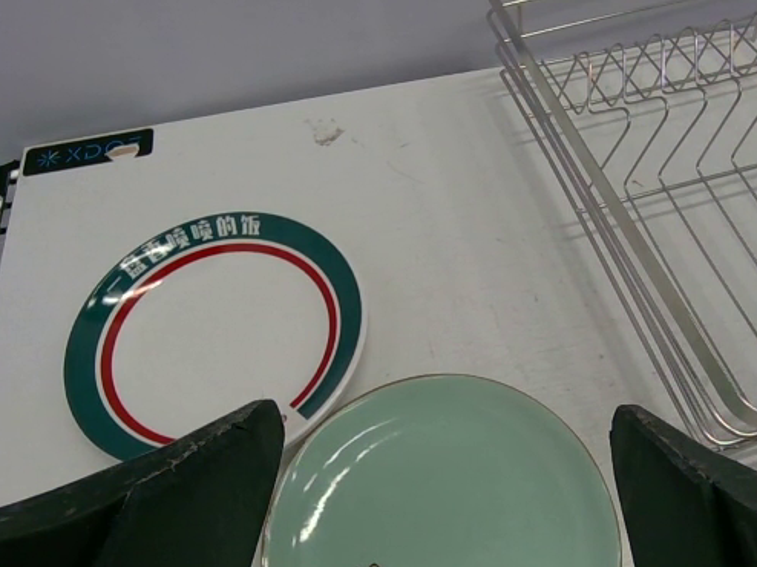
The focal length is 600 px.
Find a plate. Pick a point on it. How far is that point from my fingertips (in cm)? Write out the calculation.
Where the fingertips would meet: at (443, 416), depth ≈ 14.9 cm
Plate: at (233, 311), depth ≈ 42.4 cm
Ahead = object depth - fingertip depth = 42.4 - 14.9 = 27.5 cm
Right of the fingertips ≈ -15.8 cm
Down from the fingertips ≈ -4.3 cm
Straight-line distance = sqrt(ahead^2 + right^2 + down^2) = sqrt(27.5^2 + (-15.8)^2 + (-4.3)^2) = 32.0 cm
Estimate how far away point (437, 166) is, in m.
0.501
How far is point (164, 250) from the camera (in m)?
0.435
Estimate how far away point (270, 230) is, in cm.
44.2
